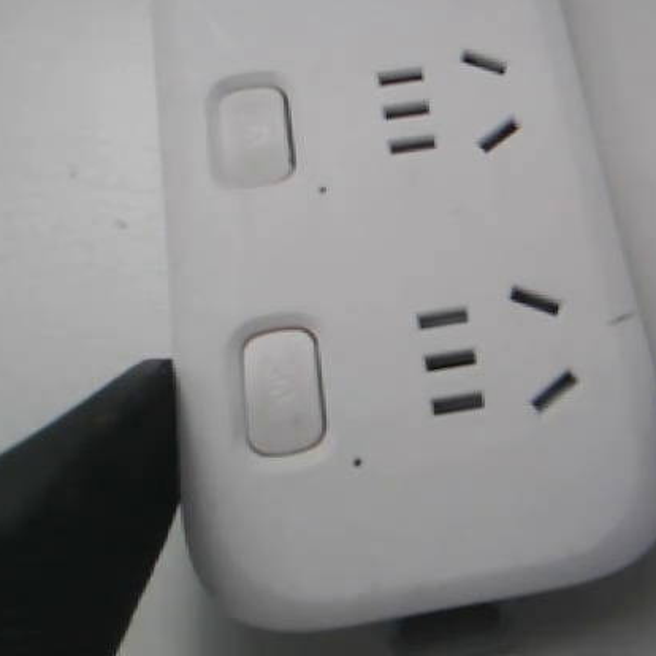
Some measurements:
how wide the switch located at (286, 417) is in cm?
1.1 centimetres.
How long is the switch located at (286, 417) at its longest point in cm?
1.7 centimetres.
